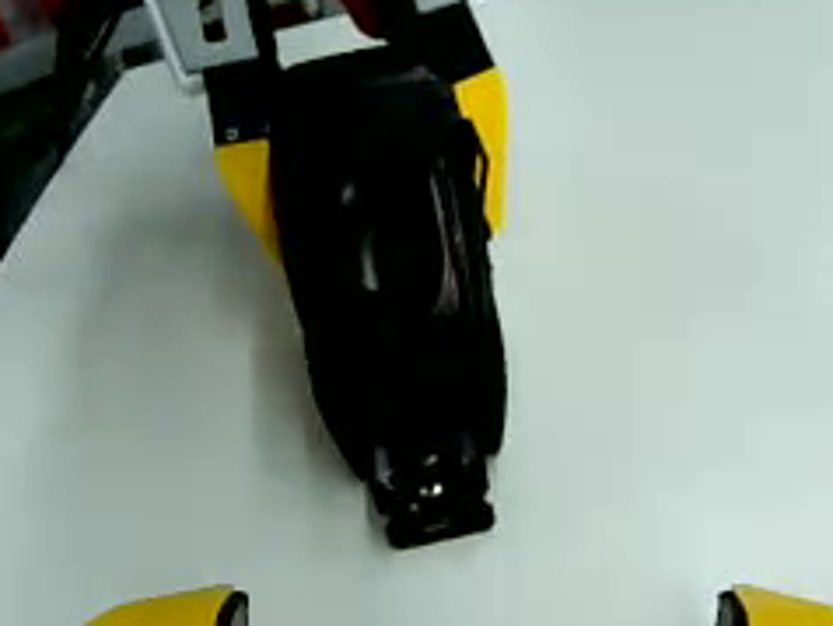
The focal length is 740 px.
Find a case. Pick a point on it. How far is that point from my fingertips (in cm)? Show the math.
Where the fingertips would meet: at (506, 564), depth ≈ 12.5 cm
Case: at (397, 285), depth ≈ 15.6 cm
Forward = object depth − fingertip depth = 15.6 − 12.5 = 3.1 cm
Right of the fingertips ≈ -2.3 cm
Down from the fingertips ≈ -4.9 cm
Distance = √(forward² + right² + down²) = √(3.1² + (-2.3)² + (-4.9)²) = 6.2 cm
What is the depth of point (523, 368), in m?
0.205
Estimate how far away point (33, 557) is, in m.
0.158
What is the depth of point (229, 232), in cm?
29.0
